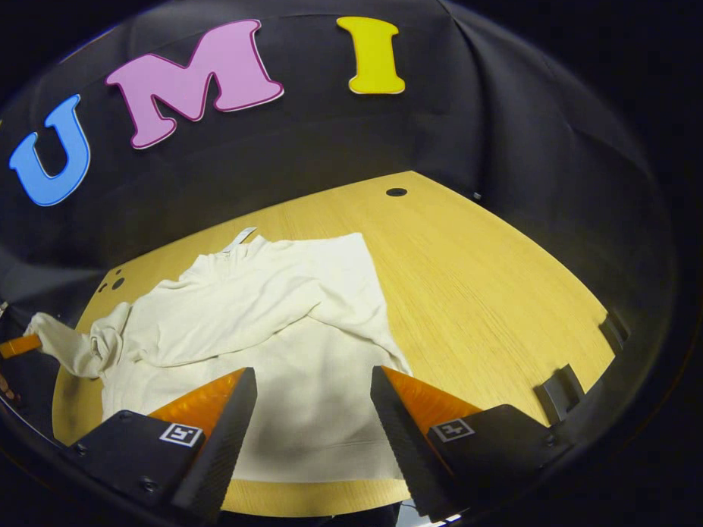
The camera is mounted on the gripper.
[INFO] measured depth of the surface at (x=430, y=433): 6.8 cm.
[INFO] Euclidean the surface at (x=337, y=208)–the surface at (x=507, y=243): 41.6 cm.
[INFO] farther-by the surface at (x=337, y=208) vs the surface at (x=365, y=290): 26.5 cm.
